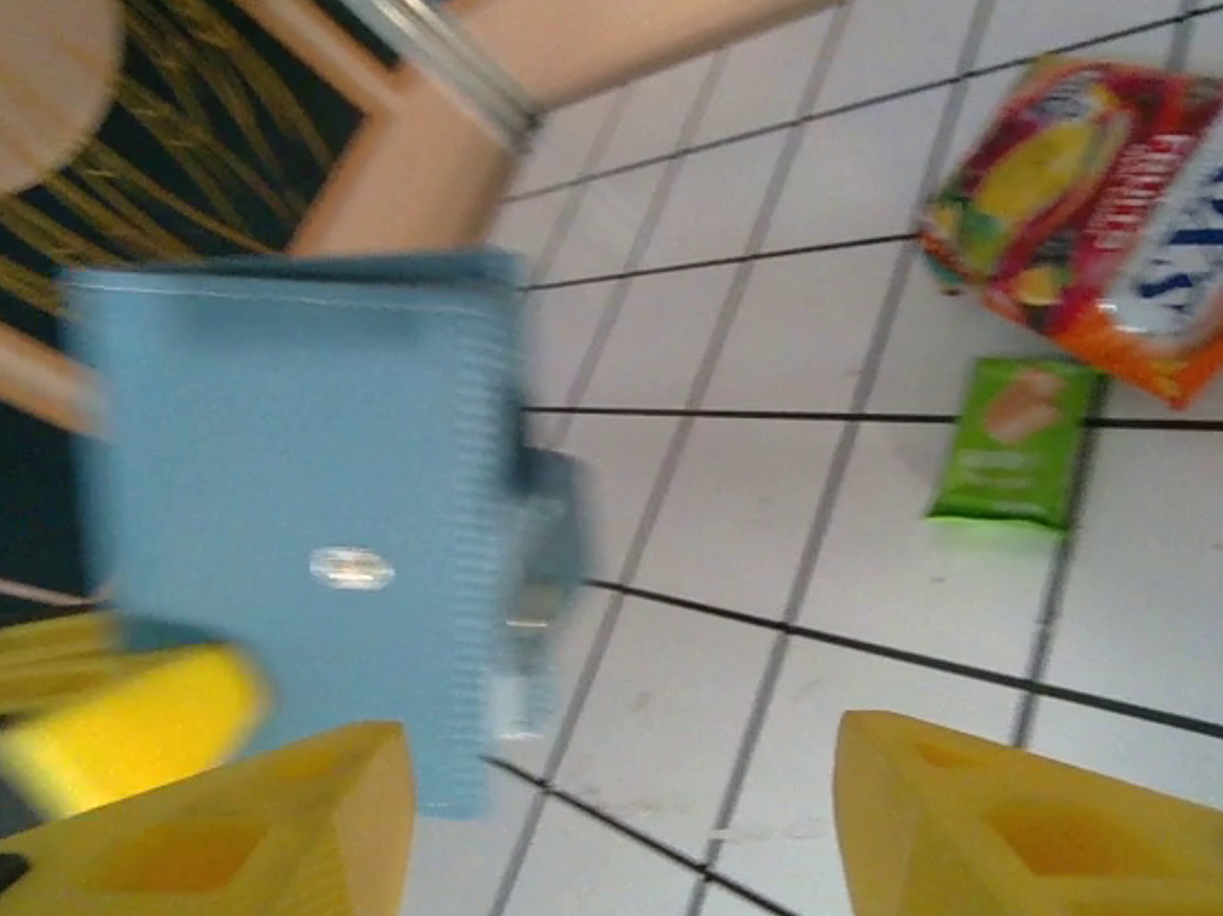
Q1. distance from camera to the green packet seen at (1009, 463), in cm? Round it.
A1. 32 centimeters.

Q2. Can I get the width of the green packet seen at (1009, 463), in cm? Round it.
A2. 4 centimeters.

